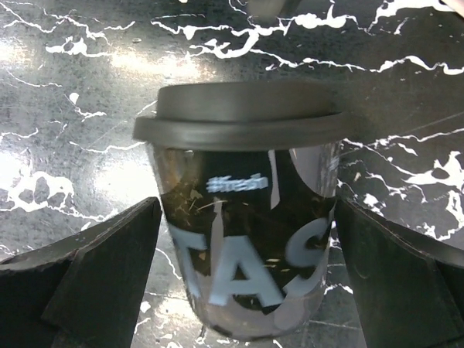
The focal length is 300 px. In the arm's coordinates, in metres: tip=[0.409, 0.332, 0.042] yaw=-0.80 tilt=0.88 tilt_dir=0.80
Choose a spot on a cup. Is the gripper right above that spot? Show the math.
Cup: pixel (244, 152)
Spot straight below the gripper: (246, 205)
Gap right in the image ≈ 0.002 m
Gap up in the image ≈ 0.023 m
Image right, in the arm's axes = (cos(yaw), sin(yaw)) = (cos(-0.80), sin(-0.80)) = (0.697, -0.717)
Image up, in the arm's axes = (-sin(yaw), cos(yaw)) = (0.717, 0.697)
Move = gap right · image right + gap up · image up = 0.002 · (0.697, -0.717) + 0.023 · (0.717, 0.697) = (0.018, 0.015) m
Target = tip + move = (0.409, 0.332) + (0.018, 0.015) = (0.427, 0.347) m
Distance to move = √(0.018² + 0.015²) = 0.023 m
Lined up (within 0.02 m)? 0.023 ≥ 0.02, so no
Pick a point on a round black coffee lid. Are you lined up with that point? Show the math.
Round black coffee lid: pixel (251, 115)
Spot straight below the gripper: (246, 205)
Gap right in the image ≈ 0.004 m
Gap up in the image ≈ 0.035 m
Image right, in the arm's axes = (cos(yaw), sin(yaw)) = (cos(-0.80), sin(-0.80)) = (0.697, -0.717)
Image up, in the arm's axes = (-sin(yaw), cos(yaw)) = (0.717, 0.697)
Move = gap right · image right + gap up · image up = 0.004 · (0.697, -0.717) + 0.035 · (0.717, 0.697) = (0.028, 0.022) m
Target = tip + move = (0.409, 0.332) + (0.028, 0.022) = (0.437, 0.354) m
Distance to move = √(0.028² + 0.022²) = 0.036 m
Lined up (within 0.02 m)? 0.036 ≥ 0.02, so no
